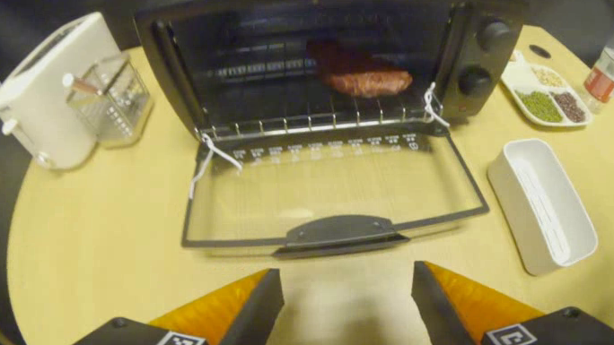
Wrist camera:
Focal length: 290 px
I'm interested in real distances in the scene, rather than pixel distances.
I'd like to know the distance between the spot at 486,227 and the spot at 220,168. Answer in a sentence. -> The vector from the spot at 486,227 to the spot at 220,168 has a length of 29.2 cm.
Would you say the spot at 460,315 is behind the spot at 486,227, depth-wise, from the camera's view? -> nope
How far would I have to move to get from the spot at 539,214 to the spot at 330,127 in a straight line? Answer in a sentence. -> The 3D distance between the spot at 539,214 and the spot at 330,127 comes to 25.9 cm.
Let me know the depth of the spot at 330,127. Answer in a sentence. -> In camera coordinates, the spot at 330,127 has a depth of 29.1 cm.
